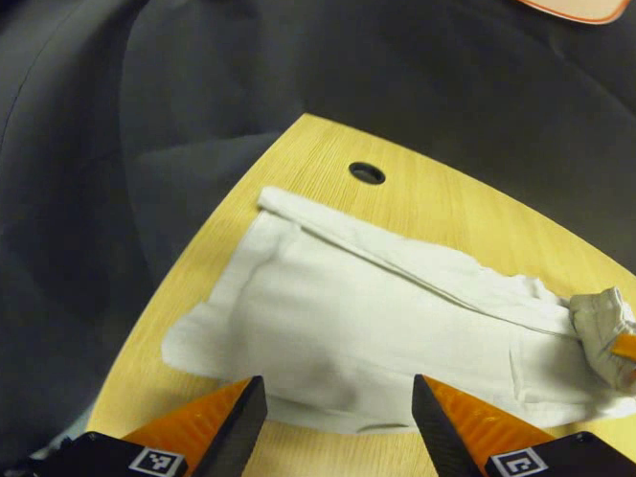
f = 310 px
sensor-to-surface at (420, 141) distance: 48.7 centimetres
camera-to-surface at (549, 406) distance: 20.9 centimetres
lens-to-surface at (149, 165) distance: 43.6 centimetres
